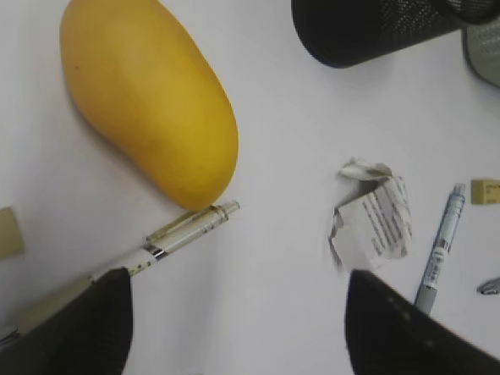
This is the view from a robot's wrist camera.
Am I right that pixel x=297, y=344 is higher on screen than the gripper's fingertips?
No.
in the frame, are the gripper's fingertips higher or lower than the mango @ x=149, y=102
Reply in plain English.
The gripper's fingertips are lower in the frame.
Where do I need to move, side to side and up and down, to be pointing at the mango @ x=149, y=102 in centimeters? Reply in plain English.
Shift it 3.8 cm left and 4.2 cm up.
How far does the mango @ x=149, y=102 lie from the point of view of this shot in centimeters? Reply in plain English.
Maybe 18.4 cm.
